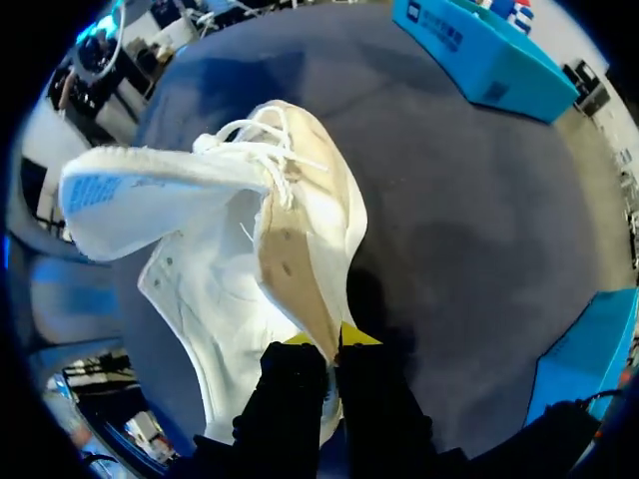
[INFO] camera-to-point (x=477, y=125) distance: 215 millimetres.
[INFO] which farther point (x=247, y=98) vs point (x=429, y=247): Point (x=247, y=98).
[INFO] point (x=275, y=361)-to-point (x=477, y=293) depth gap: 103 millimetres.
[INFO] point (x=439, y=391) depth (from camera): 169 millimetres.
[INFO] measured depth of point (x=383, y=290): 191 millimetres.
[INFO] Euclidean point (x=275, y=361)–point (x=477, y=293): 208 millimetres.
